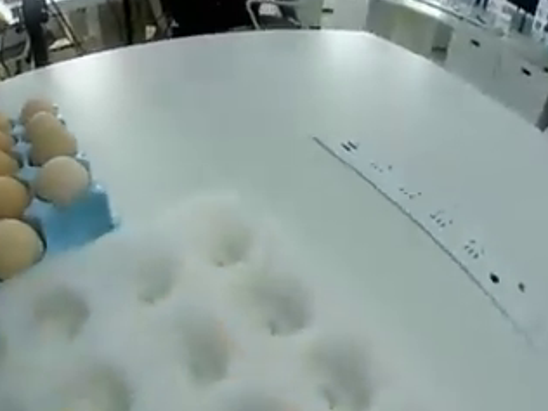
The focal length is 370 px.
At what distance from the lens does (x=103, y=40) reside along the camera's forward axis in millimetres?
2306

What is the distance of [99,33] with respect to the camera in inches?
89.65

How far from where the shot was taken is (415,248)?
11.07 inches

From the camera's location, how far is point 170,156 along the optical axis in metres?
0.332

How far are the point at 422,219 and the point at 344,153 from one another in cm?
11.0

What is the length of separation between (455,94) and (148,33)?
6.687ft

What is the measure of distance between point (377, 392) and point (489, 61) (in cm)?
258.4

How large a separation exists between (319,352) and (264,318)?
0.033 m

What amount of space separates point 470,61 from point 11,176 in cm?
268.4

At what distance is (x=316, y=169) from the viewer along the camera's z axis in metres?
0.345

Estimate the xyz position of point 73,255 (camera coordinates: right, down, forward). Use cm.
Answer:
(-11.4, 2.7, 18.5)

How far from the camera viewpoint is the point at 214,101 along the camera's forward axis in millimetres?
439

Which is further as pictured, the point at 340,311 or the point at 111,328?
the point at 340,311

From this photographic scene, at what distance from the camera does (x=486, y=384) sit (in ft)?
0.634

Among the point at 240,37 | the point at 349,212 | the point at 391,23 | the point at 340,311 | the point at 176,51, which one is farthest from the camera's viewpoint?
the point at 391,23

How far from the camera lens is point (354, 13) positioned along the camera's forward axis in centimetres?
282.8

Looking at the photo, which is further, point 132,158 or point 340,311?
point 132,158

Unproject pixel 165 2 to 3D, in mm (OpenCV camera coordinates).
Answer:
(-585, -1245, 1884)

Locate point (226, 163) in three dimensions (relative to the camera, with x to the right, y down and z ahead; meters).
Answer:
(-0.043, -0.039, 0.333)

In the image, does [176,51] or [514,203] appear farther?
[176,51]

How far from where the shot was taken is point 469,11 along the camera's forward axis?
4709mm

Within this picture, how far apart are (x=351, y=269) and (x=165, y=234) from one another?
0.428 feet

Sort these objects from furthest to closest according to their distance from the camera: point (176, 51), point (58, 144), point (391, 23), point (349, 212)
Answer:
point (391, 23)
point (176, 51)
point (349, 212)
point (58, 144)
